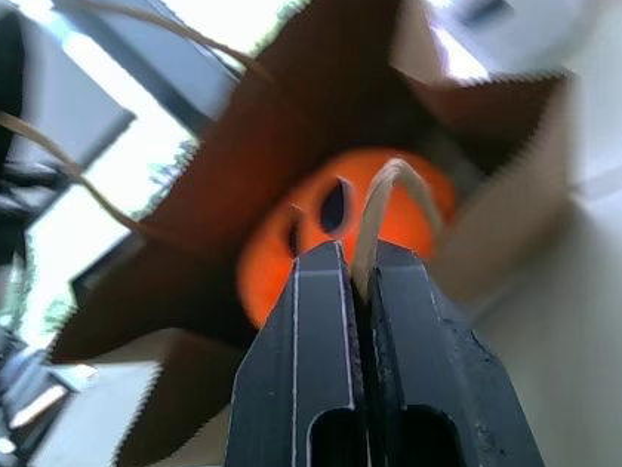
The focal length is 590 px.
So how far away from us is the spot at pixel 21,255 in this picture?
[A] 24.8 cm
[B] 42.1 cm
A
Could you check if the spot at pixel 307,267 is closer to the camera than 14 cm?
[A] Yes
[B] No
A
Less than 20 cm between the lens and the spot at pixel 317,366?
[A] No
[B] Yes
B
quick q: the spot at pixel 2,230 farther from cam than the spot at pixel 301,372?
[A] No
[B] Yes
B
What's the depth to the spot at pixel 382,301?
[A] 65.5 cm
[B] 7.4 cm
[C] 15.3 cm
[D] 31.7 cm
B
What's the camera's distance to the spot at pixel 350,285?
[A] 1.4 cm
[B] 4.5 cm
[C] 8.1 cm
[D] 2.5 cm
C
